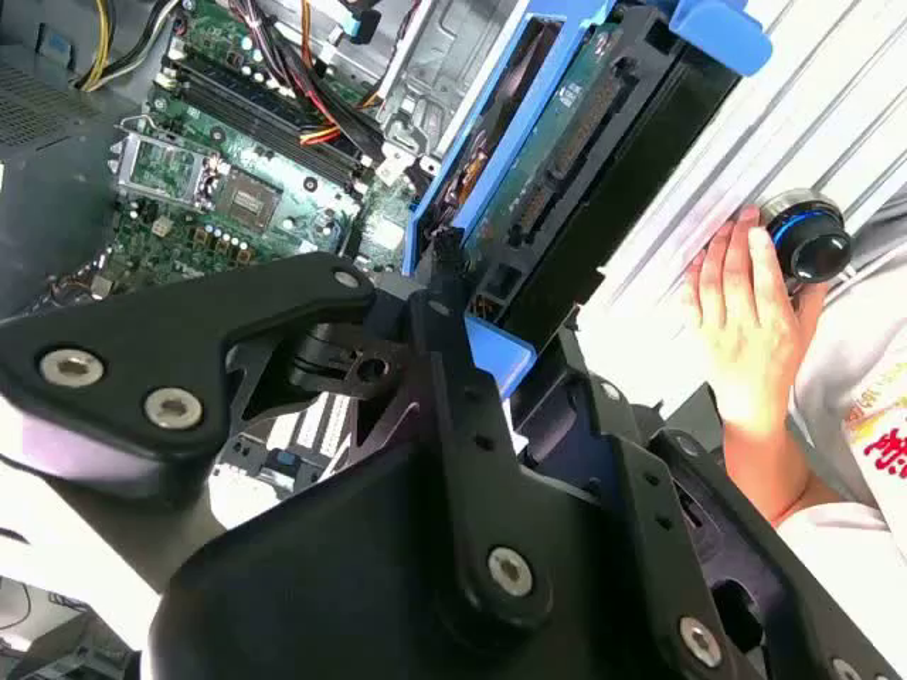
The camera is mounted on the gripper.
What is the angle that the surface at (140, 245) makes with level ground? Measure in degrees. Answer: approx. 2°
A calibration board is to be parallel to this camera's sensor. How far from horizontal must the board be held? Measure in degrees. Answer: approx. 33°
